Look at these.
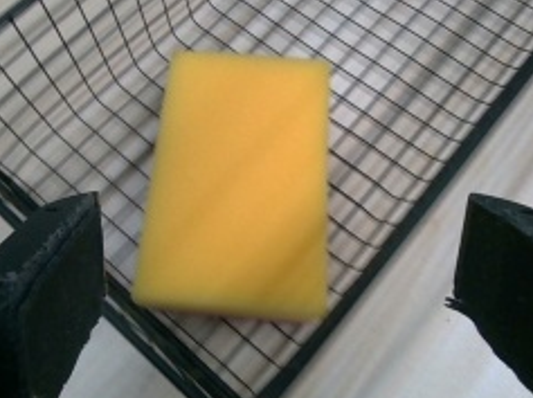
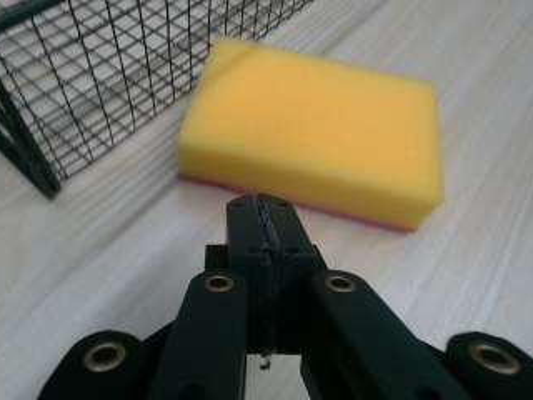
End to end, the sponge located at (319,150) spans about 108 mm.
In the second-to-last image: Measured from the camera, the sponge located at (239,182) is 184 mm away.
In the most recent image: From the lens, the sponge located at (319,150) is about 148 mm away.
